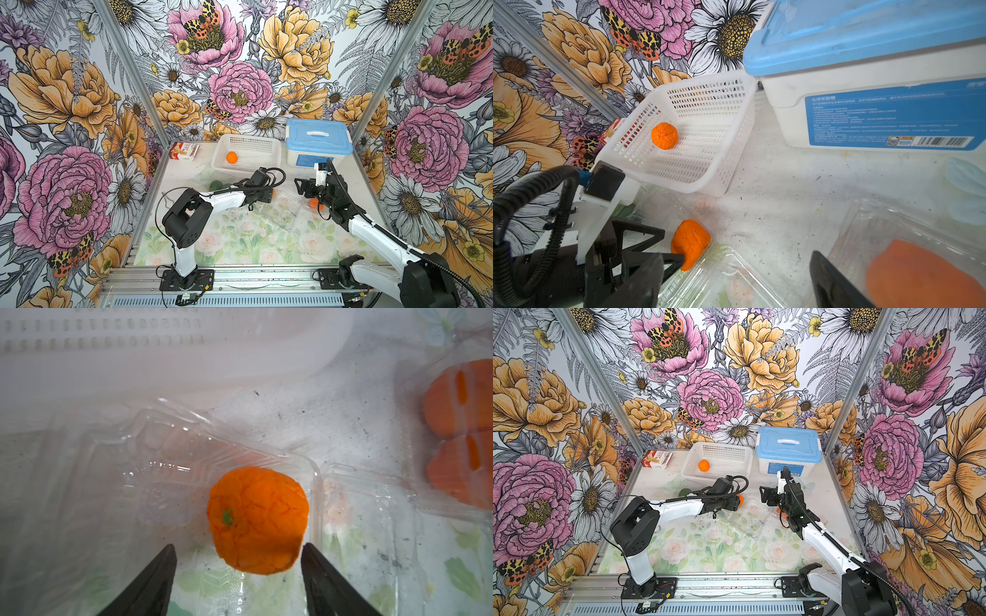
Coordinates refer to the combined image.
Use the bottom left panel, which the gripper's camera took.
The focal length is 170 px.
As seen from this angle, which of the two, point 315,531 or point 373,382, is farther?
point 373,382

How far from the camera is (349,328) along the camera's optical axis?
0.201m

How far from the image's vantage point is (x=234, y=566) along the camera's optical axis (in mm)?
101

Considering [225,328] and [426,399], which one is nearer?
[225,328]

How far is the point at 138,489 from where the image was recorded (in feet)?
0.439

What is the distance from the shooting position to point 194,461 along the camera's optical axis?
0.474 feet

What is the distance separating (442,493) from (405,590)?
4.21 inches

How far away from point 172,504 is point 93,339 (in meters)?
0.144

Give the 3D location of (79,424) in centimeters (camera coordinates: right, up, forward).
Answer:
(-12.3, 2.3, 13.2)

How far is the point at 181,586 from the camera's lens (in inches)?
5.12

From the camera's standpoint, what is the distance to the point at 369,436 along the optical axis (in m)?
0.183

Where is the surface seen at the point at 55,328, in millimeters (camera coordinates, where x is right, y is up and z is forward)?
(-150, 97, 139)

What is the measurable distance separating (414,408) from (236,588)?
10.34 inches

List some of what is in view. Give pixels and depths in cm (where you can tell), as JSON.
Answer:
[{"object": "orange", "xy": [256, 520], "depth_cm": 9.4}, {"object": "open clear container", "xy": [170, 468]}]

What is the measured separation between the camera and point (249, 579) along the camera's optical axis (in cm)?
14.0

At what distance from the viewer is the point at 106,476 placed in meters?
0.131

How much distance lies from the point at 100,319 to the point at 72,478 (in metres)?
0.126

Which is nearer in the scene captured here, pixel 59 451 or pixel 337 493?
pixel 59 451
